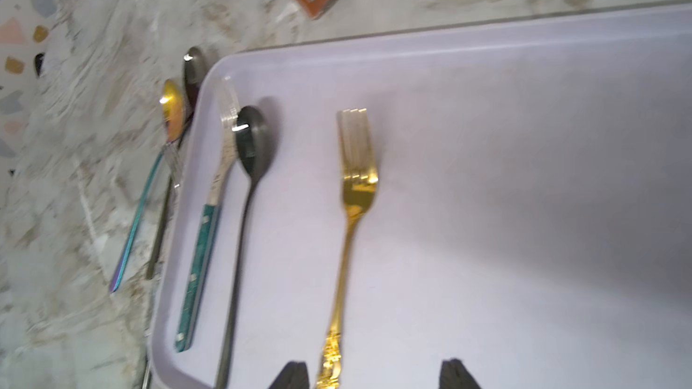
Q1. Explaining to a person looking back at the camera: is the steel spoon at (x=252, y=130) on their right or left relative to the gold fork at (x=358, y=157)?
A1. right

Q2. From the camera's view, which way should the steel spoon at (x=252, y=130) be slid if it is meant to get closer to the gold fork at (x=358, y=157) sideways: right or left?
A2. right

